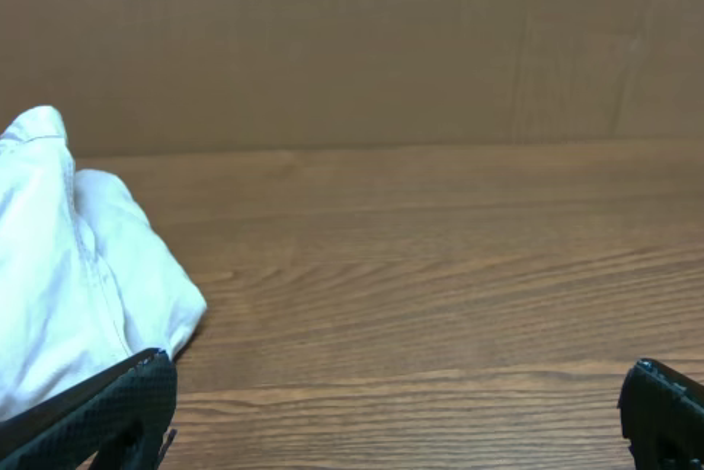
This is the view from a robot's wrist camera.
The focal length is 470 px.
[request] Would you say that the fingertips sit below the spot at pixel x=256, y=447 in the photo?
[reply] No
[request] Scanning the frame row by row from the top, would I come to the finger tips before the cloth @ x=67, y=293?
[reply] No
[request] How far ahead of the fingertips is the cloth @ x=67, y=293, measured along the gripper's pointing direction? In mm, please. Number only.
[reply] 163
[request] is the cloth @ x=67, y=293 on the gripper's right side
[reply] No
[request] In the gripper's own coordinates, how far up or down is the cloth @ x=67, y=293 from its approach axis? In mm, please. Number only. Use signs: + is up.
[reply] -99
